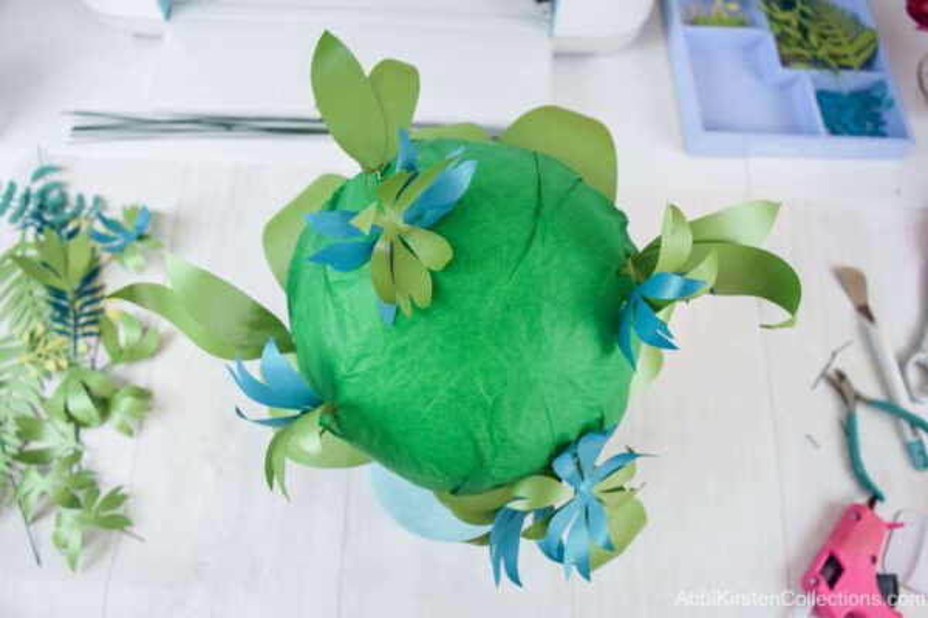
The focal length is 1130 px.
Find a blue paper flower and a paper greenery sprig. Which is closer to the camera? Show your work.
Blue paper flower: pixel (412, 215), depth ≈ 55.5 cm
Paper greenery sprig: pixel (560, 510), depth ≈ 61.2 cm
Depths: 55.5 < 61.2
Closer to the camera: blue paper flower
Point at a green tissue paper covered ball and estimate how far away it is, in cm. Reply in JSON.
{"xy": [477, 328], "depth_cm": 56.9}
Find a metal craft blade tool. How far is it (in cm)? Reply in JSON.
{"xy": [883, 360], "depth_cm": 94.0}
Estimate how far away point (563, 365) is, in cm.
58.2
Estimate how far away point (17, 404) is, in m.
0.892
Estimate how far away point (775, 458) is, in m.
0.916
